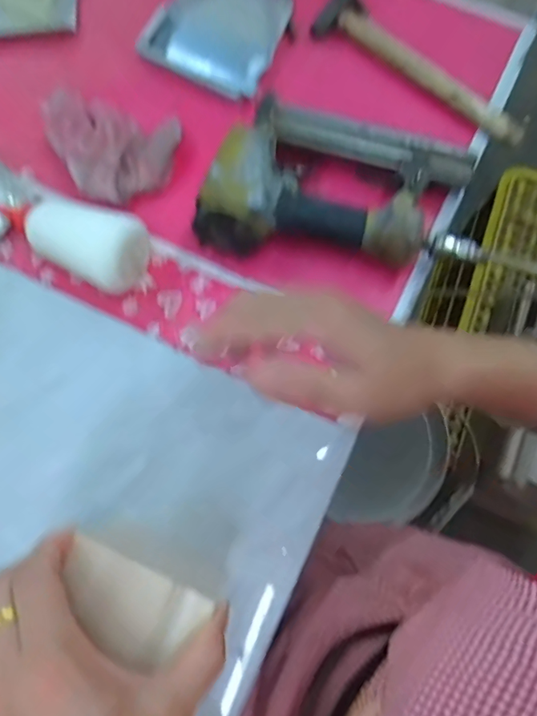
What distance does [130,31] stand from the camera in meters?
0.525

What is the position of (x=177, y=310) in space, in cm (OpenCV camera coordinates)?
(-8.3, -4.3, 44.3)

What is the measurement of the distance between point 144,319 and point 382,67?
36.3 cm

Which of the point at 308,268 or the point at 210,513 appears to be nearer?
the point at 210,513

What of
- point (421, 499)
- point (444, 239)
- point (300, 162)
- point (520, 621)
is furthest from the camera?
point (421, 499)

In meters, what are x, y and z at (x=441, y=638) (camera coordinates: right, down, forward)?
(0.089, 0.145, 0.251)

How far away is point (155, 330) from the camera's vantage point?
0.434 metres

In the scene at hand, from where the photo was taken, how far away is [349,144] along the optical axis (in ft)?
1.513

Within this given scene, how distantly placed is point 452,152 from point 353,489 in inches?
21.24

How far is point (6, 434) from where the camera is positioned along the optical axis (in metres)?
0.411

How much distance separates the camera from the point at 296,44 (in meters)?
0.530

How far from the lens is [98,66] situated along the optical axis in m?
0.523

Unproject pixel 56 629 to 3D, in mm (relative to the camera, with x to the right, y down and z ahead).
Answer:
(-97, 124, 222)

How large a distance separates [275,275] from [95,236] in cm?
16.1

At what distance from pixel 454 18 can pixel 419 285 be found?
35.2cm

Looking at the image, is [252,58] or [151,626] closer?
[151,626]

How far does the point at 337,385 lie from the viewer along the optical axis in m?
0.270

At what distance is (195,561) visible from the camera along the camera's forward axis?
36.8cm

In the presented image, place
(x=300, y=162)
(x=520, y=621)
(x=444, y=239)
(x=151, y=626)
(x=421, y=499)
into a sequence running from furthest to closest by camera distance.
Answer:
(x=421, y=499), (x=300, y=162), (x=444, y=239), (x=151, y=626), (x=520, y=621)

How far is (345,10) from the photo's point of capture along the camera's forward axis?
1.708 ft

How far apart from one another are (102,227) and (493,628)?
38.1cm

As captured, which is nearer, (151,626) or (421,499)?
(151,626)

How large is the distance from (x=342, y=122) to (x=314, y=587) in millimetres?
427
